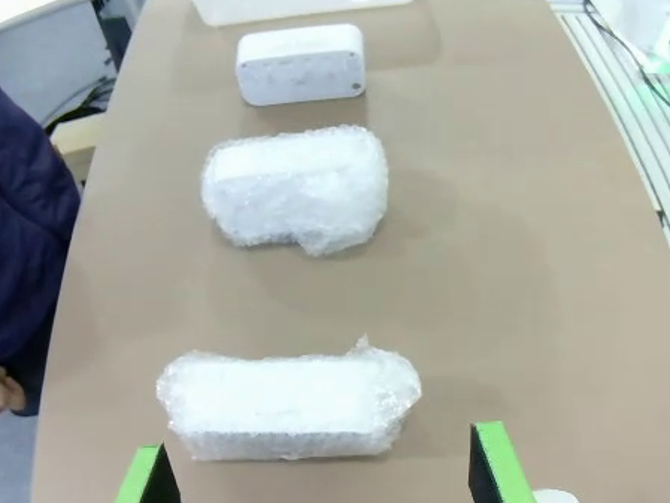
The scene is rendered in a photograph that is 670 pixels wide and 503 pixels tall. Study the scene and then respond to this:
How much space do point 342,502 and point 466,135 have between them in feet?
1.239

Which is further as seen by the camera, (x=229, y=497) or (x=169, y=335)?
(x=169, y=335)

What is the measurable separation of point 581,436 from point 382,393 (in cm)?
17.7

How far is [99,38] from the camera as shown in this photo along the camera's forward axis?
2326 millimetres

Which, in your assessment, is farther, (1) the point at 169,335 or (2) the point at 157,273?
(2) the point at 157,273

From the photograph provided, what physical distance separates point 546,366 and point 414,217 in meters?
0.181

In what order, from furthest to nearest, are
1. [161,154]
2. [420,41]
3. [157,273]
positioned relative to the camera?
[420,41] > [161,154] > [157,273]

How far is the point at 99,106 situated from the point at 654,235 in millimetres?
2103

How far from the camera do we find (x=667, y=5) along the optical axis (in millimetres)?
721

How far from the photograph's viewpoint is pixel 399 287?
18.12 inches

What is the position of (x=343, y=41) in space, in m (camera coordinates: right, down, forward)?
(0.011, -0.220, 0.540)

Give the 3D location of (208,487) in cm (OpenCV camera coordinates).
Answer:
(-9.7, 18.0, 38.1)

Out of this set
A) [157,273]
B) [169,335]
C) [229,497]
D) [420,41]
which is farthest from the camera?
[420,41]

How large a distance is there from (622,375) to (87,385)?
1.509ft

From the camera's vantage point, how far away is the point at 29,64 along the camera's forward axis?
2.329 meters

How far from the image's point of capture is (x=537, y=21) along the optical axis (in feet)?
2.137

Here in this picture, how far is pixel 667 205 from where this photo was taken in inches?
25.23

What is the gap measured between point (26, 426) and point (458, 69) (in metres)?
1.543

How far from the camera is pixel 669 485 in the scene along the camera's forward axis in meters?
0.343

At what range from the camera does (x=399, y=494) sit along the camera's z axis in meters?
0.367

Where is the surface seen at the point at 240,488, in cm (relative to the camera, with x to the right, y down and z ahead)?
(-7.1, 17.9, 37.9)

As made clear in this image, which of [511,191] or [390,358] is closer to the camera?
[390,358]

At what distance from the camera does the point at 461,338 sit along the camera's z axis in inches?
16.91
